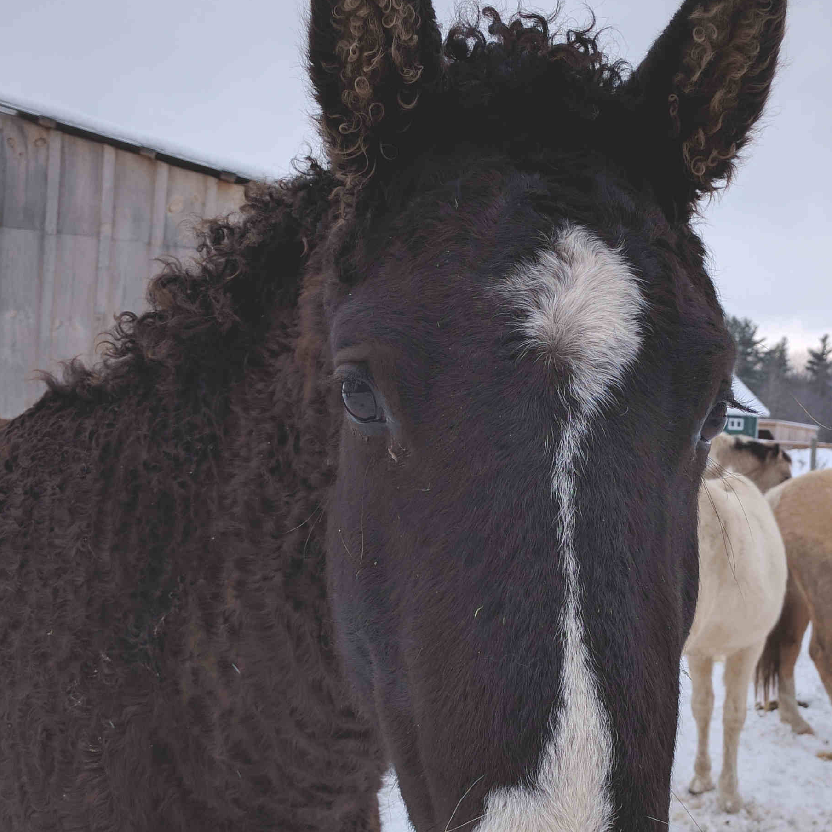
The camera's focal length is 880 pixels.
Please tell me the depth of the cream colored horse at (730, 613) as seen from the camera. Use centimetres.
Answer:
roughly 354.3 centimetres
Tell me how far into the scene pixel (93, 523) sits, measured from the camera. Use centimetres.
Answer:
roughly 151.2 centimetres
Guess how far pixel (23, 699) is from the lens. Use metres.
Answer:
roughly 1.500 metres
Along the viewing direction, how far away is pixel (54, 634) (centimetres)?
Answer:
roughly 149.2 centimetres
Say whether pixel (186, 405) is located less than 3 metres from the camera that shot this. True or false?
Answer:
true
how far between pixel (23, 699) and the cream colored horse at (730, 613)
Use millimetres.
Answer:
roughly 2813 millimetres
